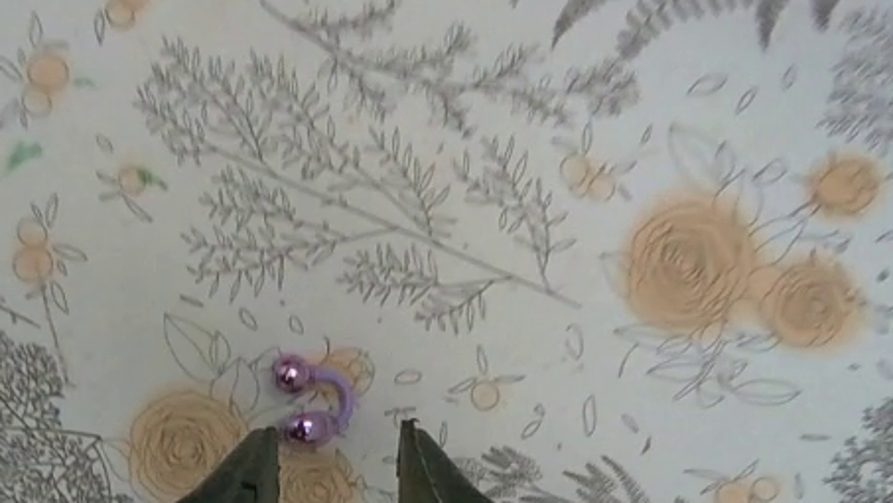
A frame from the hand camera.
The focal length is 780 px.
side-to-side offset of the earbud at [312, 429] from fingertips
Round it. 1cm left
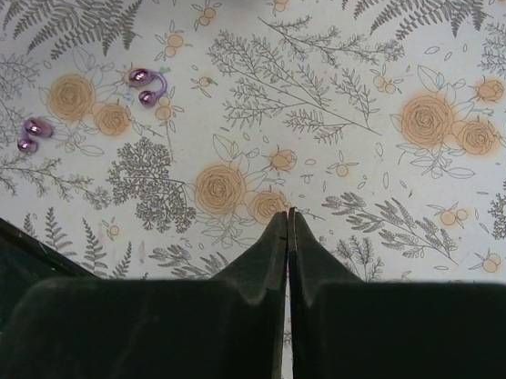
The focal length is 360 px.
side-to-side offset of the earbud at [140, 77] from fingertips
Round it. 12cm left
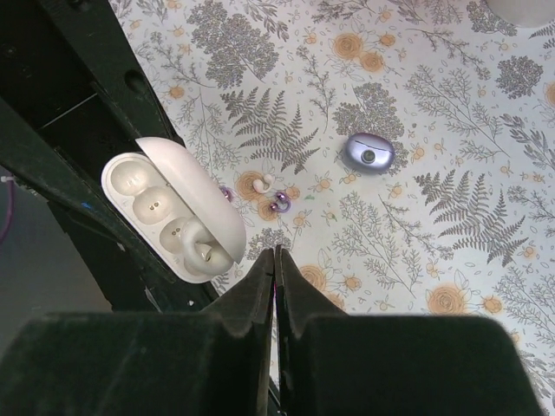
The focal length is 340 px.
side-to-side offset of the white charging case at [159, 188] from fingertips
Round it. 5cm left
